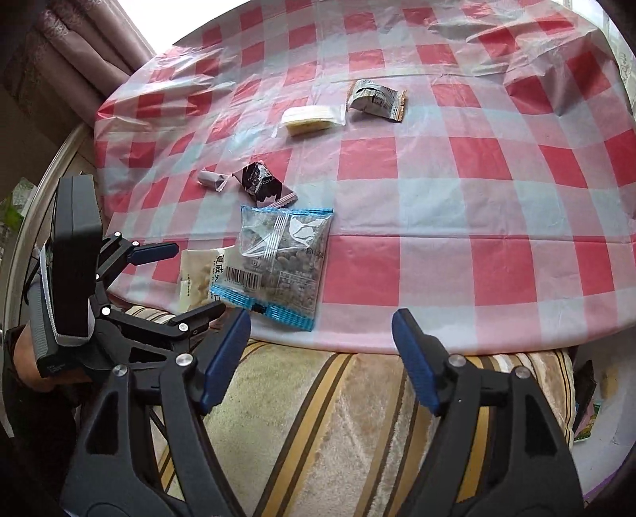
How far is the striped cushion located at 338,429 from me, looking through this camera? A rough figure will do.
9 cm
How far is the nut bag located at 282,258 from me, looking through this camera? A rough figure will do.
17 cm
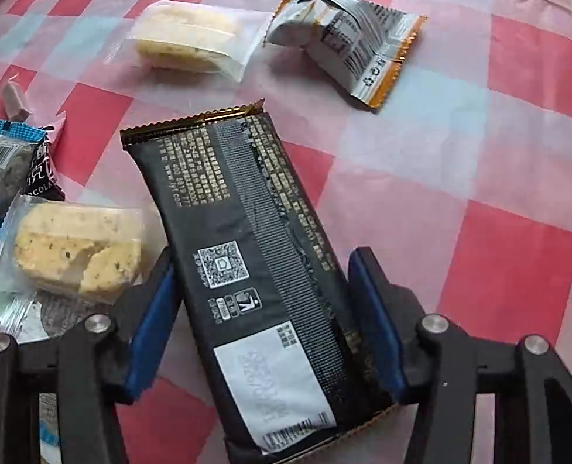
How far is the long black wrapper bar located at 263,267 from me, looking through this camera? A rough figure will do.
11 cm
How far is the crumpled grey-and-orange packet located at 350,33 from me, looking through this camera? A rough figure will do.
13 cm
